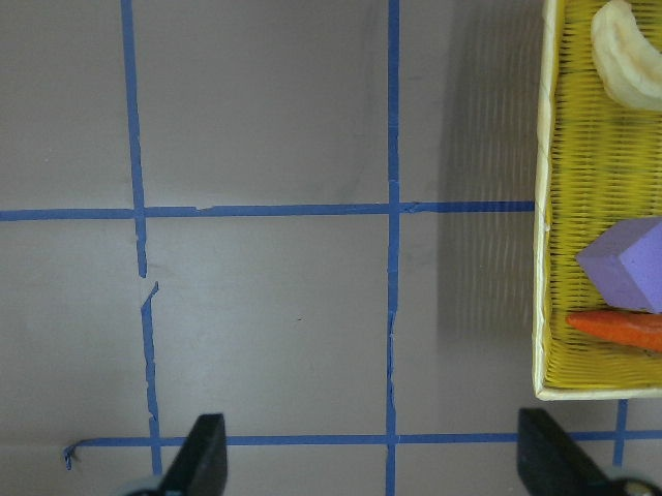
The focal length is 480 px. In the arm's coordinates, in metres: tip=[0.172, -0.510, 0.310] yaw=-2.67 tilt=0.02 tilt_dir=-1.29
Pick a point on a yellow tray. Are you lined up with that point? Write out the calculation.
Yellow tray: pixel (543, 207)
Spot straight below the gripper: (347, 282)
Gap right in the image ≈ 0.158 m
Gap up in the image ≈ 0.069 m
Image right, in the arm's axes = (cos(yaw), sin(yaw)) = (cos(-2.67), sin(-2.67)) = (-0.891, -0.454)
Image up, in the arm's axes = (-sin(yaw), cos(yaw)) = (0.454, -0.891)
Move = gap right × image right + gap up × image up = 0.158 × (-0.891, -0.454) + 0.069 × (0.454, -0.891) = (-0.109, -0.133) m
New position = tip + move = (0.172, -0.510) + (-0.109, -0.133) = (0.063, -0.643) m
Distance to move = √((-0.109)² + (-0.133)²) = 0.172 m
Lined up (within 0.02 m)? 0.172 ≥ 0.02, so no
